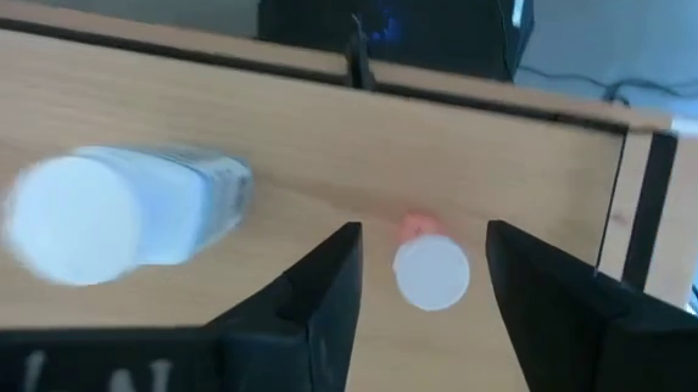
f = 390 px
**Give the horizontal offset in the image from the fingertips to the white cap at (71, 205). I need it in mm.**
103 to the left

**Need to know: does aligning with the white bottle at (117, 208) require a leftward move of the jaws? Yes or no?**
yes

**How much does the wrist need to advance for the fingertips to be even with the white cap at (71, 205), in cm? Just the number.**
0.6

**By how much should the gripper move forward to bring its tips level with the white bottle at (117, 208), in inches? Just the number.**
0.3

